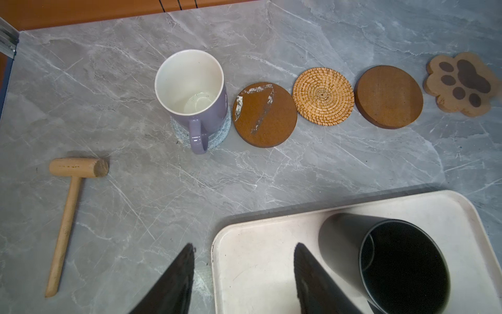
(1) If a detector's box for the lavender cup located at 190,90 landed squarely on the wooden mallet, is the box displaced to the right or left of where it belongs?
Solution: Left
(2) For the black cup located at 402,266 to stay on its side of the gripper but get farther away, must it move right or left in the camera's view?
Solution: Right
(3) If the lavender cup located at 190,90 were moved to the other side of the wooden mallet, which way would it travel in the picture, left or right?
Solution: Left
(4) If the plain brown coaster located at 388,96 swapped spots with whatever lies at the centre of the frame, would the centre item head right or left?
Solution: Right
